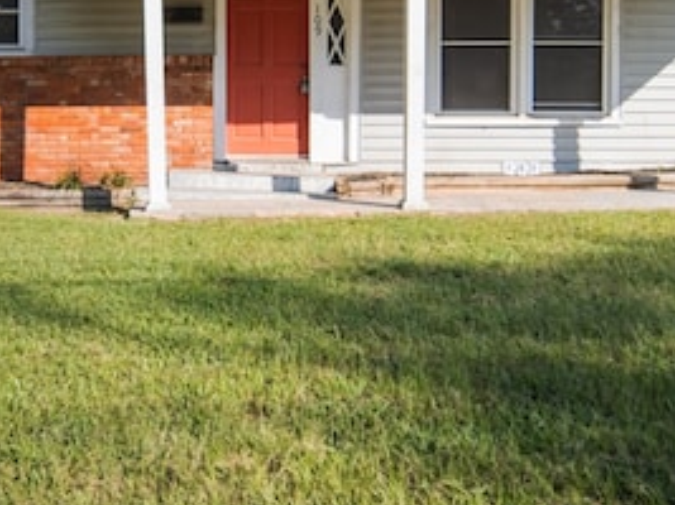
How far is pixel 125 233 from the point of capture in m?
7.60

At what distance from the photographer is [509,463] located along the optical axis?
3273mm

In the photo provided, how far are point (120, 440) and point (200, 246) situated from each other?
380 centimetres

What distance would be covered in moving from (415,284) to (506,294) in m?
0.52

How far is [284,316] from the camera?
5.02 m

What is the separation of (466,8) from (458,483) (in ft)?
29.3

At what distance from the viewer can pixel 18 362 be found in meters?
4.12

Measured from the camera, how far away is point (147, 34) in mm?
8451

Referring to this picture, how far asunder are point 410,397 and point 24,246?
3.97m

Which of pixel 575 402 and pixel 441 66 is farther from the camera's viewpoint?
pixel 441 66

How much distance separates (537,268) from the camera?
20.8 feet

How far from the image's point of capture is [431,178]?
10.7m

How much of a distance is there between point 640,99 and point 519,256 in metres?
5.54

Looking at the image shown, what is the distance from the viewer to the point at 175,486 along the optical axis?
3002 mm

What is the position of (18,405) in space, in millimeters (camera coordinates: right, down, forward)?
(-1140, 552, 3594)

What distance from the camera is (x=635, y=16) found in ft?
37.7

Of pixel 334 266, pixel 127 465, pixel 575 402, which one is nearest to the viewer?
pixel 127 465

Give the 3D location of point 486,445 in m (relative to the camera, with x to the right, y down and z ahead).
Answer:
(0.45, 0.60, 3.41)

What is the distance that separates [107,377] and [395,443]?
1.21 metres

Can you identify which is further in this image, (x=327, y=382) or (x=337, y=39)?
(x=337, y=39)

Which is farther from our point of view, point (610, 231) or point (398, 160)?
point (398, 160)

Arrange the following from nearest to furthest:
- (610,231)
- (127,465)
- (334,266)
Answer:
(127,465) < (334,266) < (610,231)

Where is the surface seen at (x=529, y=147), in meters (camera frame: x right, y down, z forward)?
(2.04, -1.16, 11.47)
